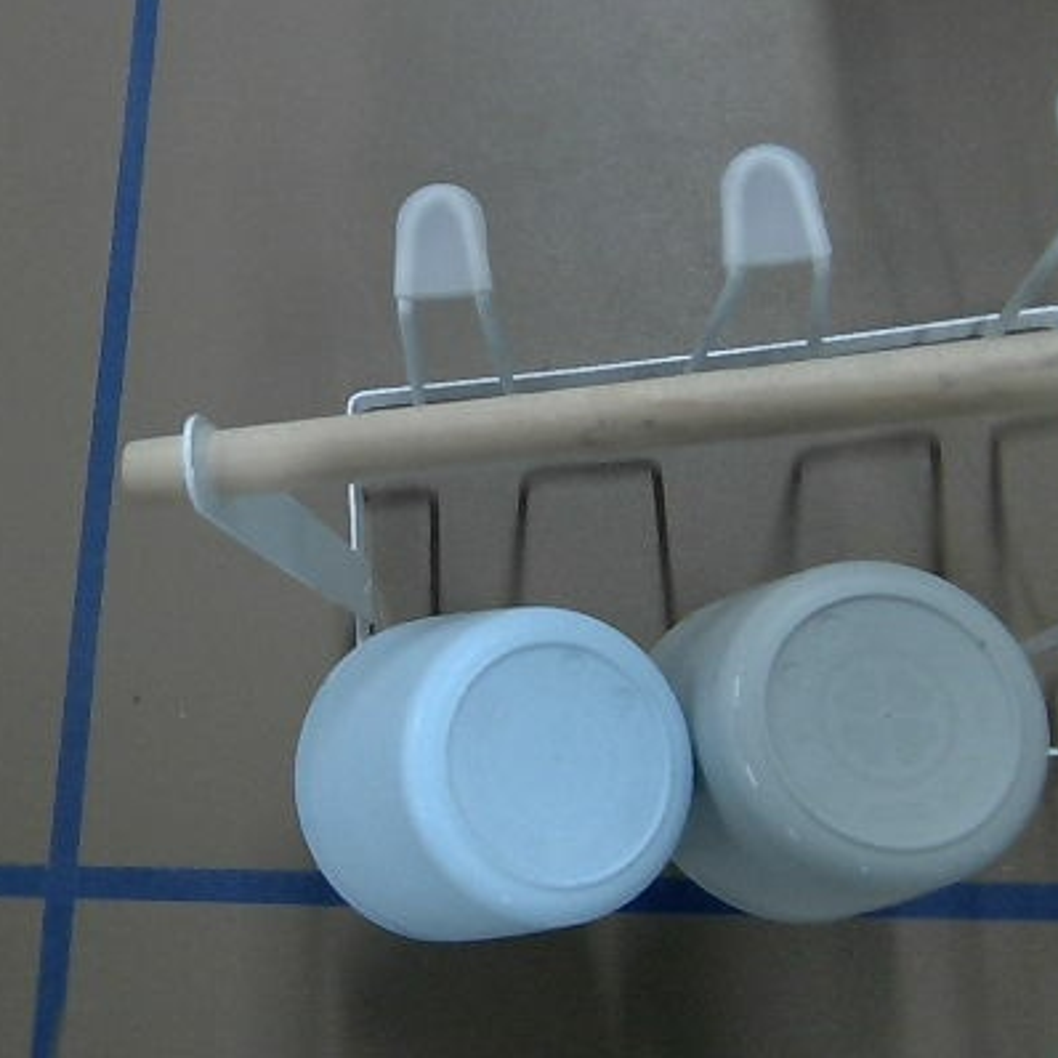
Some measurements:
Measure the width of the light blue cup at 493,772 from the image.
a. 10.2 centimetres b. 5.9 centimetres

b.

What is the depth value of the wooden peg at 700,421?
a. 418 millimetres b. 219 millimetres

b.

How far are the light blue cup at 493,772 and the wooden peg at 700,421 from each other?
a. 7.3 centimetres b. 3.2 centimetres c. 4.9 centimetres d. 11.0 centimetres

a.

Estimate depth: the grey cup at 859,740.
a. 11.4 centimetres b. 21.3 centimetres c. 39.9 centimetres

b.

